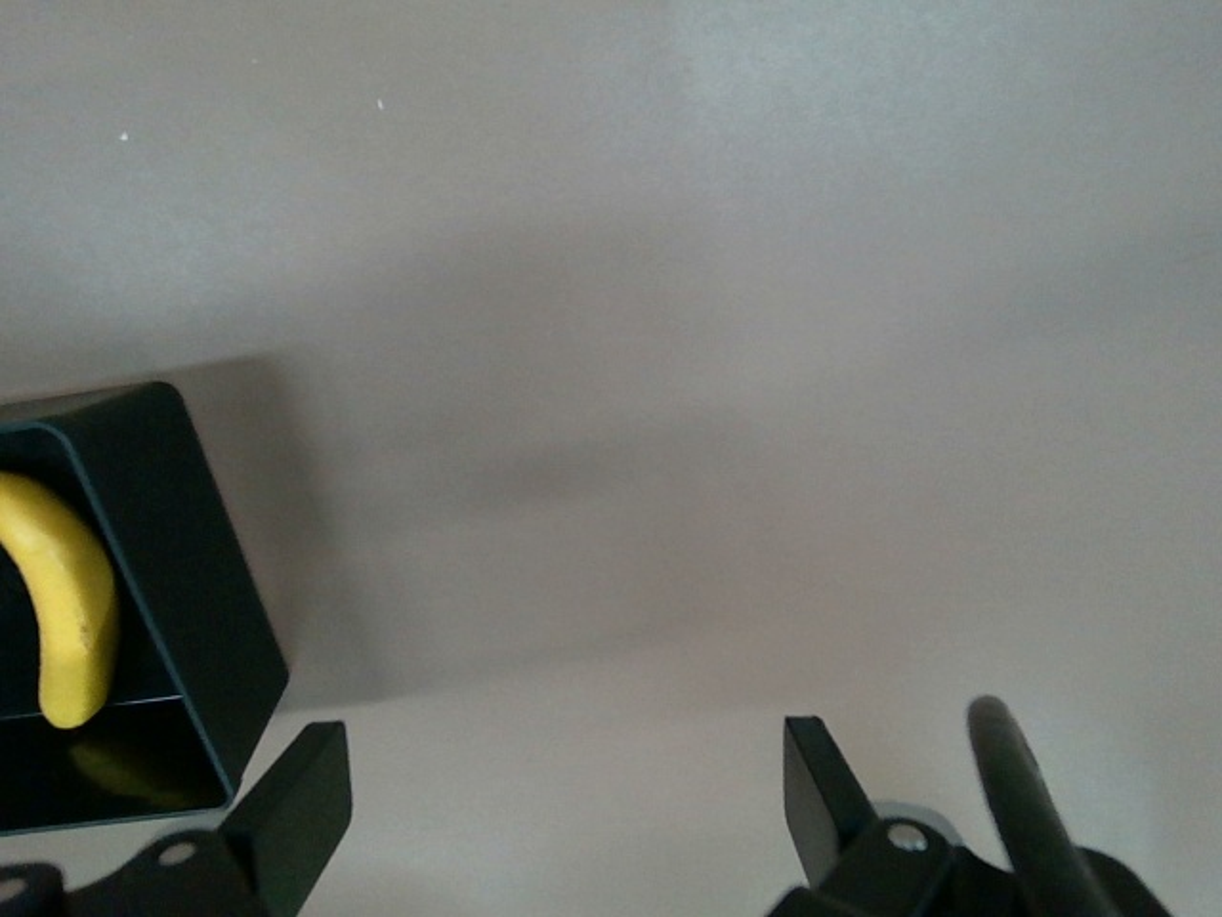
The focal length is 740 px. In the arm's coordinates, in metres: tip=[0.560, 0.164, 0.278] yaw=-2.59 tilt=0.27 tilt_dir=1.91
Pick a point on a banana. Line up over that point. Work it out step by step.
Banana: at (58, 591)
Going straight down, the gripper lands at: (618, 386)
Offset right in the image ≈ -0.337 m
Offset up in the image ≈ -0.115 m
Image right, in the arm's axes = (cos(yaw), sin(yaw)) = (cos(-2.59), sin(-2.59)) = (-0.852, -0.524)
Image up, in the arm's axes = (-sin(yaw), cos(yaw)) = (0.524, -0.852)
Move = offset right * image right + offset up * image up = -0.337 * (-0.852, -0.524) + (-0.115) * (0.524, -0.852) = (0.227, 0.275) m
Target = tip + move = (0.560, 0.164) + (0.227, 0.275) = (0.787, 0.439) m
Length of the move = sqrt(0.227^2 + 0.275^2) = 0.357 m
Lined up before moving (within 0.02 m)? 0.357 >= 0.02, so no
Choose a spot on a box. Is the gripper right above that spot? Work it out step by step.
Box: at (180, 556)
Going straight down, the gripper lands at: (618, 386)
Offset right in the image ≈ -0.235 m
Offset up in the image ≈ -0.075 m
Image right, in the arm's axes = (cos(yaw), sin(yaw)) = (cos(-2.59), sin(-2.59)) = (-0.852, -0.524)
Image up, in the arm's axes = (-sin(yaw), cos(yaw)) = (0.524, -0.852)
Move = offset right * image right + offset up * image up = -0.235 * (-0.852, -0.524) + (-0.075) * (0.524, -0.852) = (0.161, 0.187) m
Target = tip + move = (0.560, 0.164) + (0.161, 0.187) = (0.721, 0.351) m
Length of the move = sqrt(0.161^2 + 0.187^2) = 0.247 m
Lined up (within 0.02 m)? 0.247 >= 0.02, so no
